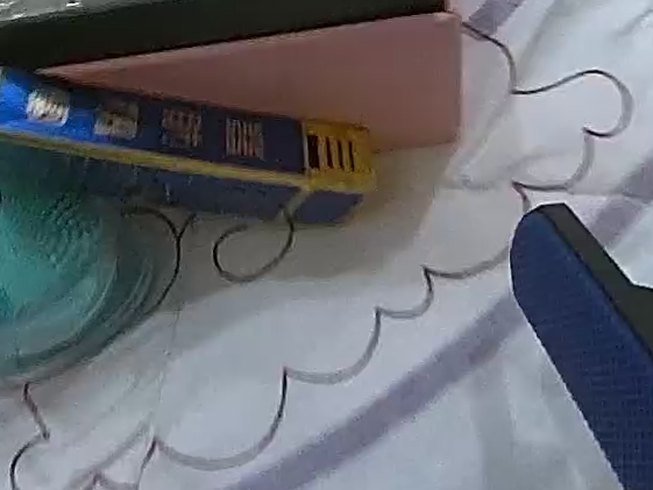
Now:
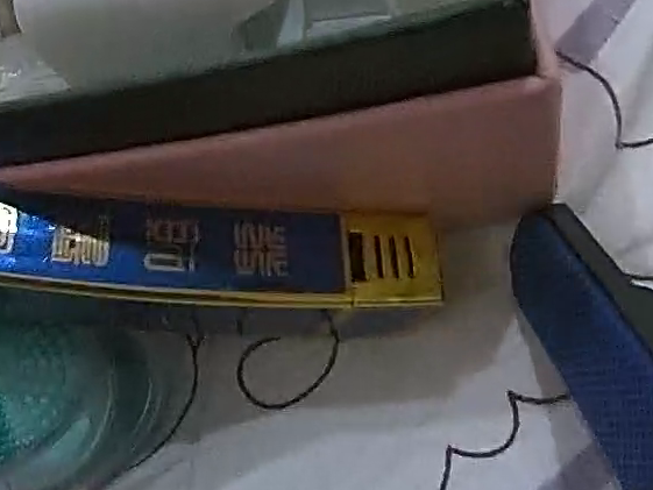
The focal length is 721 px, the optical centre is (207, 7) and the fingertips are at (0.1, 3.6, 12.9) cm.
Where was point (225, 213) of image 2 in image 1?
[220, 111]
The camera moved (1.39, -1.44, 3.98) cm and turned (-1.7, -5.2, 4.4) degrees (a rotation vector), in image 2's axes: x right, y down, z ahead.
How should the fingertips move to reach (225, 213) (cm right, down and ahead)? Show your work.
Same point in image 1: (220, 111)
Lens distortion: small
Corrected for the turn = (220, 111) rotated by (1.7, 5.2, -4.4) degrees = (293, 86)
Shift in y = 86 - 213 = -127 px
Pixels from centre = 86 - 7 = 79 px
Depth = (focal length * move down - pixels from centre * move ahead) / shift = (721 * (-1.44) - 79 * 3.98) / (-127) = (-1038.24 - 314.42) / (-127) = -1352.66 / (-127) = 10.7 cm
Right of the camera = (x - centre x) * depth / focal length = (225 - 207) * 10.7 / 721 = 0.3 cm
Down from the camera = (y - centre y) * depth / focal length = (213 - 7) * 10.7 / 721 = 3.1 cm
Offset = (right, down, depth) - fingertips = (0.3, 3.1, 10.7) - (0.1, 3.6, 12.9) = (0.2, -0.5, -2.2) cm
Would closing now pinch that exact spot? maybe
